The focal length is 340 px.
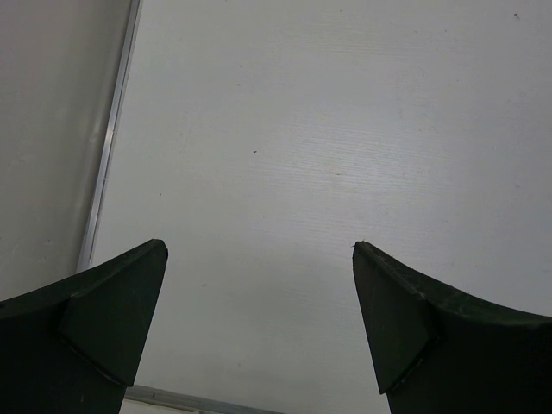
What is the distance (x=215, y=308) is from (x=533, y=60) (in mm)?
503

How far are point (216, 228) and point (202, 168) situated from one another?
0.082 m

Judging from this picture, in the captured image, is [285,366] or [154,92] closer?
[285,366]

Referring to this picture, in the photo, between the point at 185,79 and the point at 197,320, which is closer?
the point at 197,320

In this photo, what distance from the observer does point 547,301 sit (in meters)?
0.385

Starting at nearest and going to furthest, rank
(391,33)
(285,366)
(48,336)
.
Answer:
(48,336) < (285,366) < (391,33)

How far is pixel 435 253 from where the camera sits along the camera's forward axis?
0.403 m

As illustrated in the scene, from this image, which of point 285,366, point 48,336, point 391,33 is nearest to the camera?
point 48,336

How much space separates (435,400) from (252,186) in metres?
0.370

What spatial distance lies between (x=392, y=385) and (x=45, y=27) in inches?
19.30

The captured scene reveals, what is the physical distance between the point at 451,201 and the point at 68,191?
0.494 m

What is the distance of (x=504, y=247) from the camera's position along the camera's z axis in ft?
1.299

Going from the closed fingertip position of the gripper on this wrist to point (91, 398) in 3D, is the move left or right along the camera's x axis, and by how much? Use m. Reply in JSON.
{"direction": "left", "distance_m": 0.043}

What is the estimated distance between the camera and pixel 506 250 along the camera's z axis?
0.395 metres

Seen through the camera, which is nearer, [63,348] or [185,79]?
[63,348]

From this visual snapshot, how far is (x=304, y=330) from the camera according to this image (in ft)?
1.337

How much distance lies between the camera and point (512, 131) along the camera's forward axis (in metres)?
0.411

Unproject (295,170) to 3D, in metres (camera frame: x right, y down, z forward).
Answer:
(0.033, -0.051, 0.432)

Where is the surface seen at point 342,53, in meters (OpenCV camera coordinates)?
(0.097, -0.206, 0.444)

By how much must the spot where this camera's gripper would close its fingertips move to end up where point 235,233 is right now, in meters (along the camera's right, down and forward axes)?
(-0.038, 0.012, 0.281)

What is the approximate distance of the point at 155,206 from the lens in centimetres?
44.5

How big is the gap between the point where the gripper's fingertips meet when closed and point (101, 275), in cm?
6.6

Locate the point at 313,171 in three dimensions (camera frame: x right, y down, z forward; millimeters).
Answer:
(56, -49, 429)

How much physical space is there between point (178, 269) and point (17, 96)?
264mm

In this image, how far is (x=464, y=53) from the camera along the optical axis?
429mm

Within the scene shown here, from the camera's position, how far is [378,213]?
1.363ft

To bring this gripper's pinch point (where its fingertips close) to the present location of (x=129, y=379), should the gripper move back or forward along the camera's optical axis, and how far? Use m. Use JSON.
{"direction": "back", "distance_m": 0.034}
